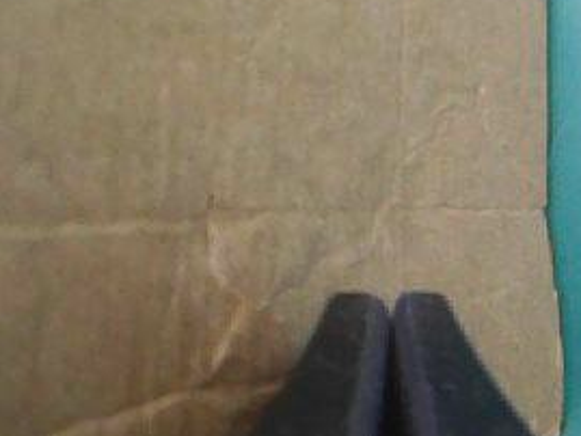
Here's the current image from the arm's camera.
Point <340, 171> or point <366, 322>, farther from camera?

point <340, 171>

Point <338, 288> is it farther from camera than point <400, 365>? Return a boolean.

true

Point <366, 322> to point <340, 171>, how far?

3.6 centimetres

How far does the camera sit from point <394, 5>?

15.6 centimetres

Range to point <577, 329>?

23.9 centimetres

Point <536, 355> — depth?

22.6 centimetres

